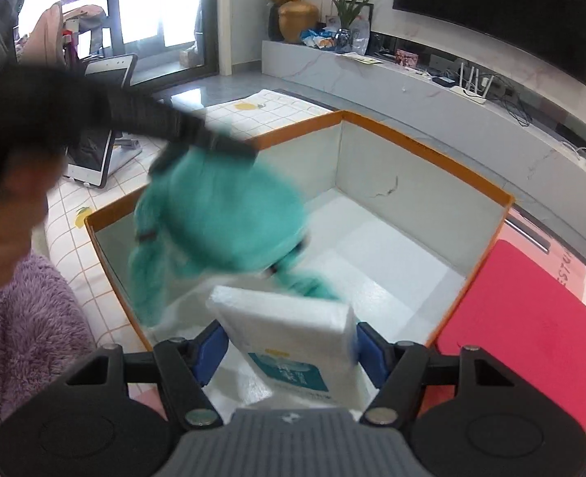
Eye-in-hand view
Where in the image can you see a long grey cabinet?
x=420, y=94
The potted plant is how far from the camera, in metres? No need to be exact.
Approx. 1.49 m.
What's the camera depth reading for the golden vase, in metres? No need to be exact.
Approx. 1.73 m.
Point to a red flat mat.
x=530, y=319
please estimate depth for the spot at pixel x=529, y=280
Measure in metres. No need to be exact.
Approx. 0.16 m.
I'd like the distance from the camera to the spot at pixel x=508, y=329. Measure in metres. No need to be exact.
Approx. 0.14 m.
